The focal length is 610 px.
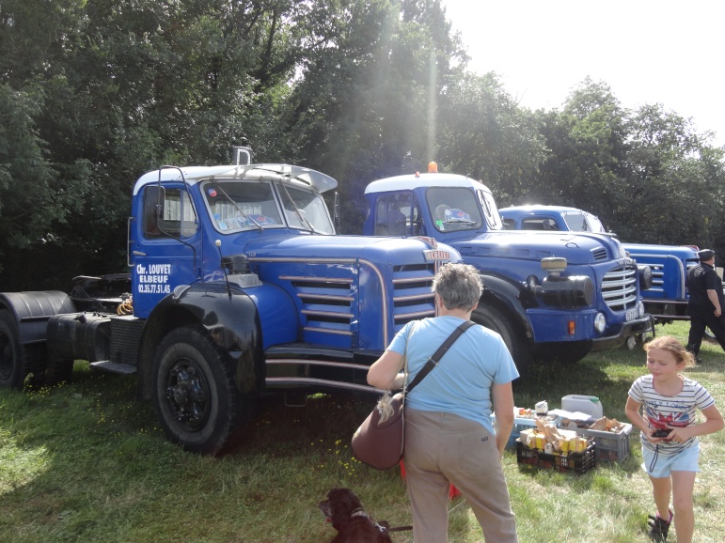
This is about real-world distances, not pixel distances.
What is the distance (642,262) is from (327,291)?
745 cm

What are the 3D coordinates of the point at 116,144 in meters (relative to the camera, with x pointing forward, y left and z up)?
(12.04, 4.83, 2.50)

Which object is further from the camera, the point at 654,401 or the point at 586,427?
the point at 586,427

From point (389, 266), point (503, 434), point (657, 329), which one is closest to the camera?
point (503, 434)

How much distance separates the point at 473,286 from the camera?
2.68 meters

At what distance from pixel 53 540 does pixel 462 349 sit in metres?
2.76

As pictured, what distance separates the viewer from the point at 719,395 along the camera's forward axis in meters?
6.66

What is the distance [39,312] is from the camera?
23.3ft

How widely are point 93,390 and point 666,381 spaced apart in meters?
6.10

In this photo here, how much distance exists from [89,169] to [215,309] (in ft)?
27.0

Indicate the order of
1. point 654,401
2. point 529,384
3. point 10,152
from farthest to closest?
1. point 10,152
2. point 529,384
3. point 654,401

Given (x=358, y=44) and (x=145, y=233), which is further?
(x=358, y=44)

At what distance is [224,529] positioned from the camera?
3694 mm

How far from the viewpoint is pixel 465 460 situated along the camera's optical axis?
248 cm

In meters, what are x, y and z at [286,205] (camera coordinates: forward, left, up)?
(5.62, 0.70, 0.61)

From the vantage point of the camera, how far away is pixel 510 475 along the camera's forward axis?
14.7 feet

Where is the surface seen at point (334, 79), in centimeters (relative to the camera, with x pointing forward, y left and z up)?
(1731, 80, 544)

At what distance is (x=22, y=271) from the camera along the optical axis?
1293 centimetres

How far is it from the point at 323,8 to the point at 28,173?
37.5ft

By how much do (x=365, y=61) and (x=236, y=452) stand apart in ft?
50.3

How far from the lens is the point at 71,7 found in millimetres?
10709

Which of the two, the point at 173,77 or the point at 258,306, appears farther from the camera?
the point at 173,77

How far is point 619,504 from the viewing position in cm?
396
